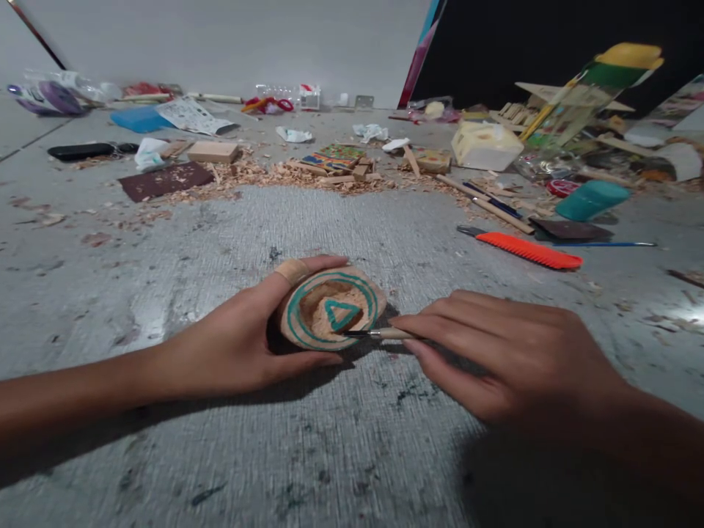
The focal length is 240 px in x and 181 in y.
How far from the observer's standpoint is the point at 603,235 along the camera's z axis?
375mm

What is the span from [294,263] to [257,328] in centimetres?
6.0

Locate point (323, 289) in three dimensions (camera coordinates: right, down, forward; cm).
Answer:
(-2.3, 2.7, 18.6)

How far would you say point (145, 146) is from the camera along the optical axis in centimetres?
34.3

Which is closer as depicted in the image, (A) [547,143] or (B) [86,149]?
(B) [86,149]

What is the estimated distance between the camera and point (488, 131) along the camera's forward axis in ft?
1.446

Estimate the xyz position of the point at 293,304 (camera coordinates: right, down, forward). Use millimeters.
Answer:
(-41, 37, 163)

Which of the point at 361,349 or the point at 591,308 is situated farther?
the point at 591,308

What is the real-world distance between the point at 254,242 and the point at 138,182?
0.237m

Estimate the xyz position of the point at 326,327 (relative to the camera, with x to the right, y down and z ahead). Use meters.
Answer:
(-0.021, 0.065, 0.183)

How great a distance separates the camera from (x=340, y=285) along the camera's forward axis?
195 millimetres

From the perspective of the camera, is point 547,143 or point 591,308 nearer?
point 591,308

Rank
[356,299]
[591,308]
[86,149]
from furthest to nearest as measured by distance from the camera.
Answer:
[86,149]
[591,308]
[356,299]

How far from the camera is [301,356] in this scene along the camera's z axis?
6.43 inches

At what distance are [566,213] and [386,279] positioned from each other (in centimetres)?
35.1

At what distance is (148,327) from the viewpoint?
198 millimetres

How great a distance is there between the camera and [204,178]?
1.150ft

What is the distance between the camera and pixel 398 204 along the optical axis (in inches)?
14.66

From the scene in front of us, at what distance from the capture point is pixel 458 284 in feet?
0.917

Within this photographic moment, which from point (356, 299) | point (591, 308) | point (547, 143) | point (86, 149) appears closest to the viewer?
point (356, 299)

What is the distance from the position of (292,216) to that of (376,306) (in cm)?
20.7

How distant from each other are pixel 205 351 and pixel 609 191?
0.569m

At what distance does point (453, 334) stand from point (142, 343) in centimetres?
24.2
